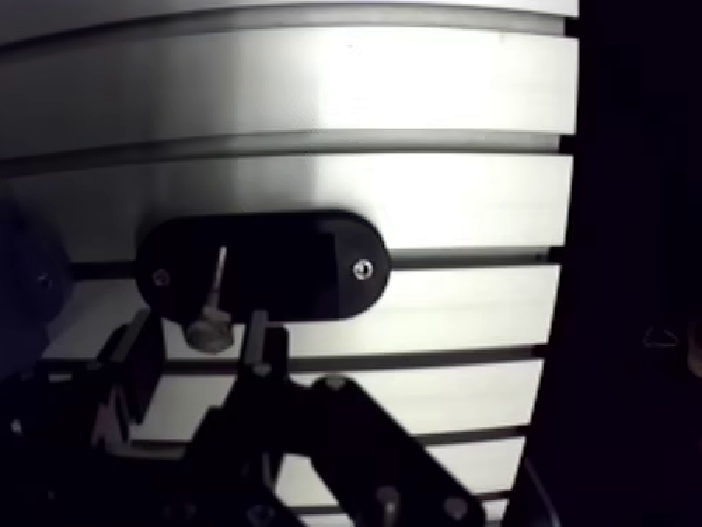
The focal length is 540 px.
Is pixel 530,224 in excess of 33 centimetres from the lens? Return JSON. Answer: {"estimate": false}
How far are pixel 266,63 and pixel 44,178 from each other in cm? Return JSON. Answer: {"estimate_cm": 10.5}
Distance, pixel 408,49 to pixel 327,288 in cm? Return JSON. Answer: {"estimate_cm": 9.8}
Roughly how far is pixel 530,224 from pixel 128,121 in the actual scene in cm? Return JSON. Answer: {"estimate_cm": 17.1}
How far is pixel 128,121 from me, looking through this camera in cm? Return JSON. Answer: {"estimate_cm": 19.3}
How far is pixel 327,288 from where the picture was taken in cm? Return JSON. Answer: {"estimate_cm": 21.2}
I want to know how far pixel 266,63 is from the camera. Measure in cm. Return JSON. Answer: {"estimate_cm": 19.0}
